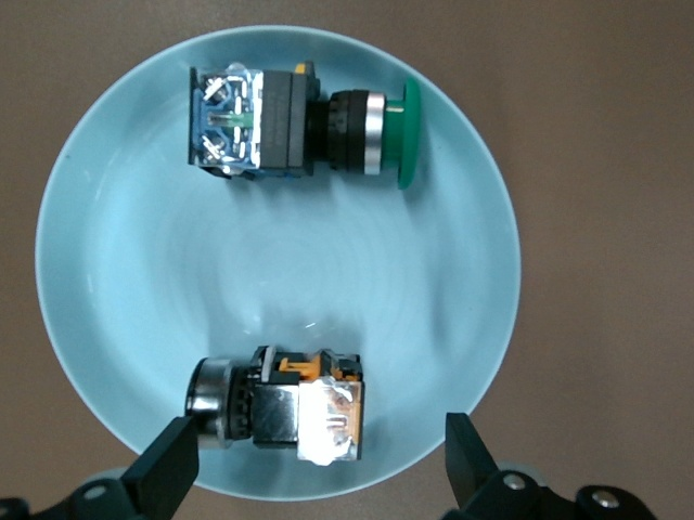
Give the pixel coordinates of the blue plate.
(98, 205)
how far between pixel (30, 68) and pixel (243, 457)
around 18.3 centimetres
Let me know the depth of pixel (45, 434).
around 19.1 centimetres
